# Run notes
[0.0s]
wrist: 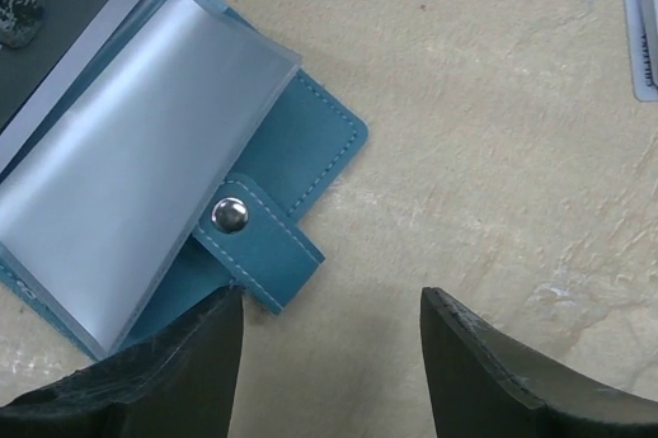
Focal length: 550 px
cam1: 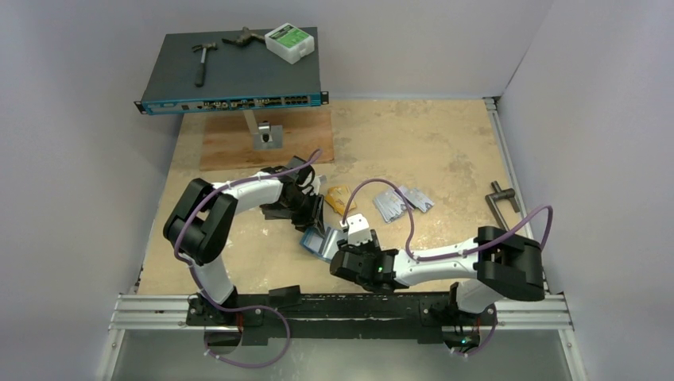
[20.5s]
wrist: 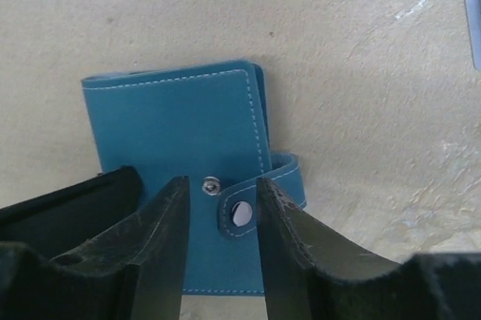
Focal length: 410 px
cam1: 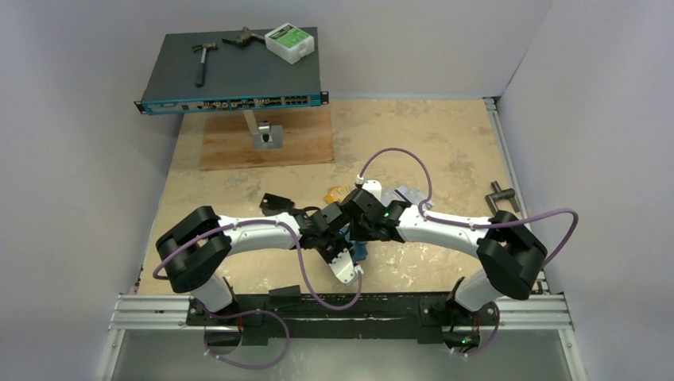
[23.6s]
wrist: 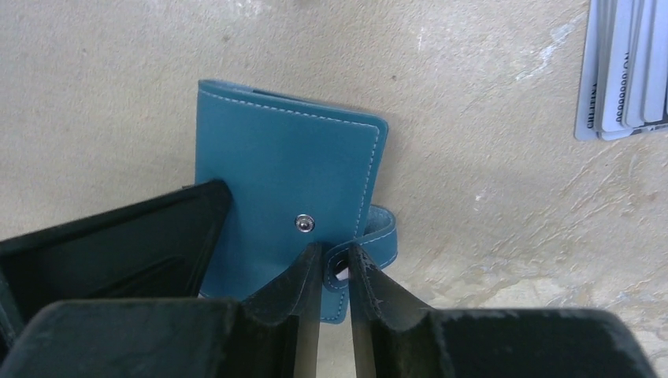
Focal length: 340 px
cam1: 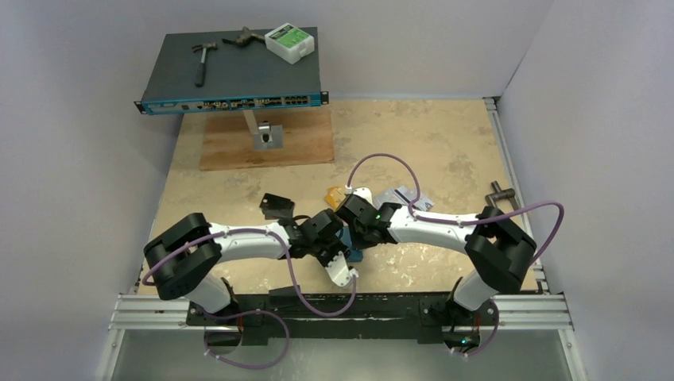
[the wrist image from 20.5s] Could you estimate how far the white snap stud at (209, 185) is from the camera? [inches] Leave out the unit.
6.8
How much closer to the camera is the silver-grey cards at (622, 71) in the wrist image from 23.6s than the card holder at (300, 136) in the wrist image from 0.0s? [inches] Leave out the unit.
1.7
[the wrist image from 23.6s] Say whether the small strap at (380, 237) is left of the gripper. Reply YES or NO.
NO
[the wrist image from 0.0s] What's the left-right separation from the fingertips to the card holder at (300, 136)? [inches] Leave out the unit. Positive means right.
-0.4
